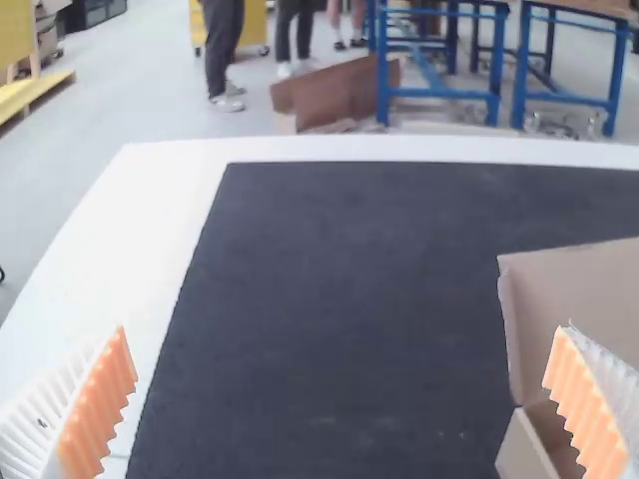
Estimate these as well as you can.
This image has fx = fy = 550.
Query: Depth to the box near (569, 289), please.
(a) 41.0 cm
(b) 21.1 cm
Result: (a)
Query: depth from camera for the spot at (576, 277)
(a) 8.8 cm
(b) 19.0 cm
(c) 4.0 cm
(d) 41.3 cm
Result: (d)
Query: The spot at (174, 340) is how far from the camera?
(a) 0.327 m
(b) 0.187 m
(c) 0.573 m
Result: (c)
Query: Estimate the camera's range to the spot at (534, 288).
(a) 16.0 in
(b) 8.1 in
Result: (a)
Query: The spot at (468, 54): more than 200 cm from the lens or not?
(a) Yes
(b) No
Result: (a)
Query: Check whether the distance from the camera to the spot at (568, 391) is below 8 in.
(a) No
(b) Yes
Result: (b)
